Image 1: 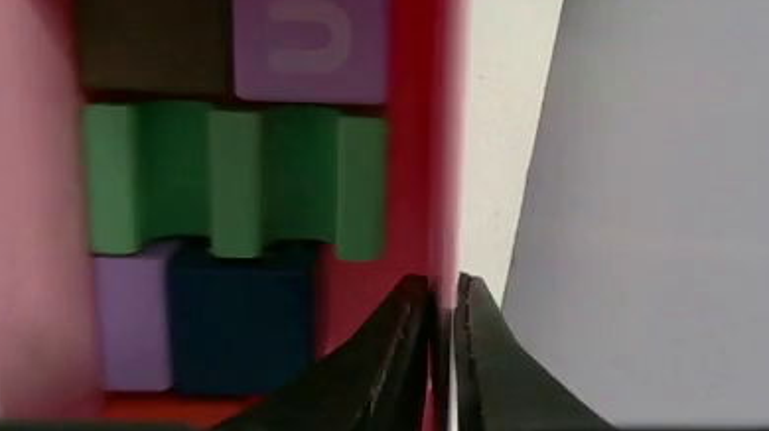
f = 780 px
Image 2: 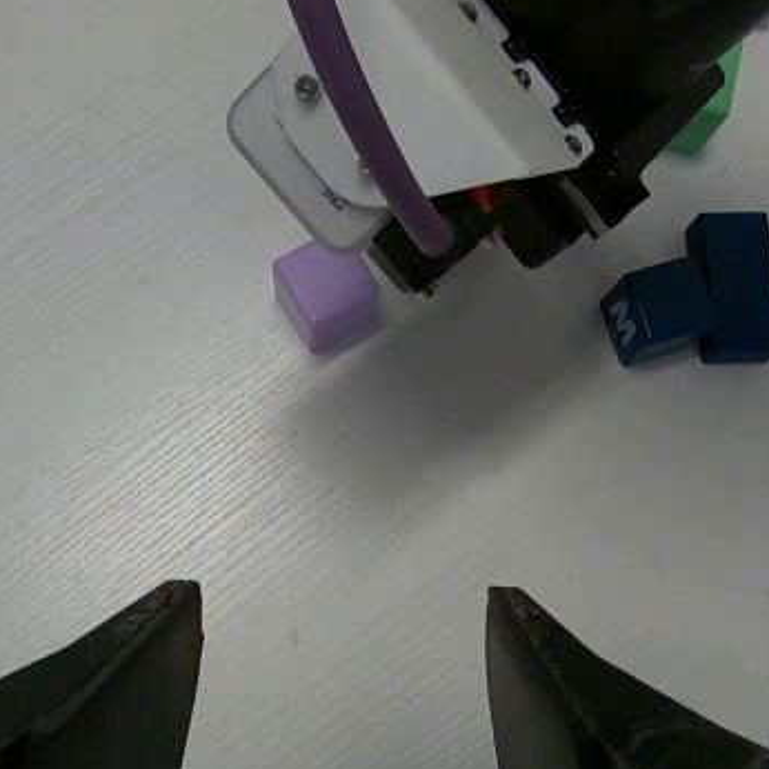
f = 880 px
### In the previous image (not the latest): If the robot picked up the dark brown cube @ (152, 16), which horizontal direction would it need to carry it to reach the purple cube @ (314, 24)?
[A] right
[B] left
A

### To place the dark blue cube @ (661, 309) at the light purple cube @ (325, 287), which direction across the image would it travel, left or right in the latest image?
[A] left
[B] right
A

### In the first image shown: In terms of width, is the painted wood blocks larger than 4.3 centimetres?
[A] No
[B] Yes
A

